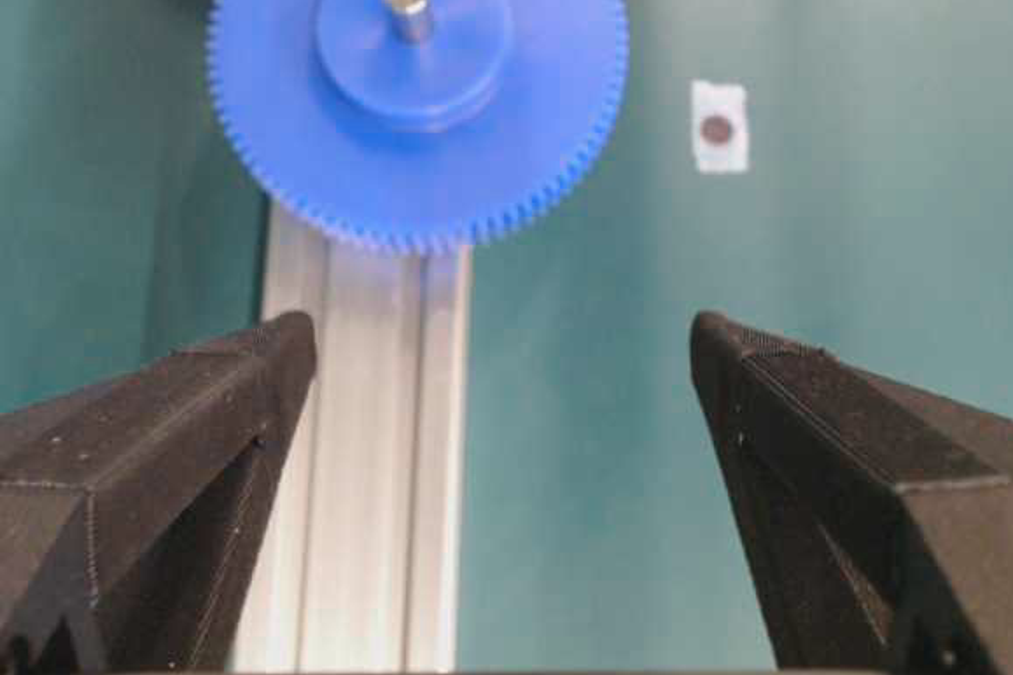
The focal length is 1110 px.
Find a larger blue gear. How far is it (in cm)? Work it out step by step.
Location: (438, 144)
Opposite edges: (210, 67), (625, 67)
Span in pixels = 625 − 210 = 415 px
Physical span ≈ 11.7 cm
Distance = focal length × physical span / span in pixels = 1110 × 11.7 / 415 = 31.3 cm
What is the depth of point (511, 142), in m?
0.310
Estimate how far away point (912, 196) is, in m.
0.357
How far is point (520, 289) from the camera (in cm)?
35.1
